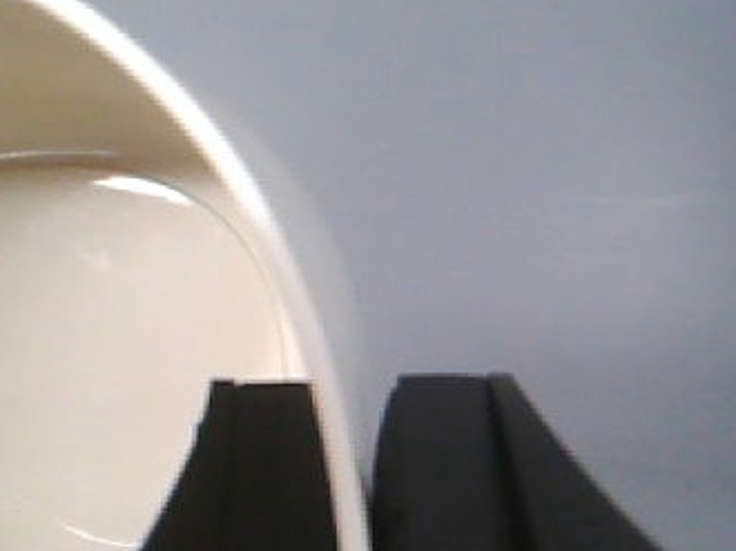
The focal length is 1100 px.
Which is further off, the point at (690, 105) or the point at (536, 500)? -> The point at (690, 105)
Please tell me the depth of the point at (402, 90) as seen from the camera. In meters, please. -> Approximately 1.30 metres
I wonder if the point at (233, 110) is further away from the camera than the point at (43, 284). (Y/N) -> Y
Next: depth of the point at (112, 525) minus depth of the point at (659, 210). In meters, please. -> Approximately -1.05 metres
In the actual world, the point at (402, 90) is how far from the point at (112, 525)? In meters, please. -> Approximately 1.16 metres
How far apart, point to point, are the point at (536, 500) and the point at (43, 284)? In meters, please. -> Approximately 0.10 metres
